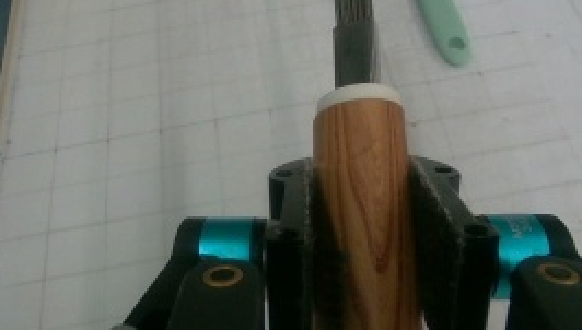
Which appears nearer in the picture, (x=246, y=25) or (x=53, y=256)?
(x=53, y=256)

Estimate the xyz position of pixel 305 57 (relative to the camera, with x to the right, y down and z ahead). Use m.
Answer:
(0.007, -0.050, 0.222)

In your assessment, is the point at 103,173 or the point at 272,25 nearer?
the point at 103,173

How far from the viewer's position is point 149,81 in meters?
0.225

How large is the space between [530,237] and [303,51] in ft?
0.556

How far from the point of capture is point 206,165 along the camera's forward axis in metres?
0.201

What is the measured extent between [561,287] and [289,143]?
14.6cm

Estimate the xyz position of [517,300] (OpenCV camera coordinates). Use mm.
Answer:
(32, 19, 66)

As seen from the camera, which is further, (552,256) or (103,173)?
(103,173)

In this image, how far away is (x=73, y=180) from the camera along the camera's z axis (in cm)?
20.4

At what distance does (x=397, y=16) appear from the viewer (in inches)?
9.00

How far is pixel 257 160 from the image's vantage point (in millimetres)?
199

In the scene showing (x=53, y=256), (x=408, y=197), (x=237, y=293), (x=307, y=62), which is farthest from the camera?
(x=307, y=62)

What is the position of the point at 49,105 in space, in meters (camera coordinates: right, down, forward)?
(-0.112, -0.027, 0.225)

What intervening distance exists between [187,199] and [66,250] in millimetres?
51

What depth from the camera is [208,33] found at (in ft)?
0.772

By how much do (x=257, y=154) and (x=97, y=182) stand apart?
2.69 inches

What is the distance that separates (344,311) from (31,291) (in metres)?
0.153

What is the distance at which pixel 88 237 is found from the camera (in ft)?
0.628

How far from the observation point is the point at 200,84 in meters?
0.221

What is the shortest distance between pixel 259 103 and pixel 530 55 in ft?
0.405

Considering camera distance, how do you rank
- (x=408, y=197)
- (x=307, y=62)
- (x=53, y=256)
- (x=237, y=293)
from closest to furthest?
(x=237, y=293) → (x=408, y=197) → (x=53, y=256) → (x=307, y=62)

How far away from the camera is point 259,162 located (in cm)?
19.8
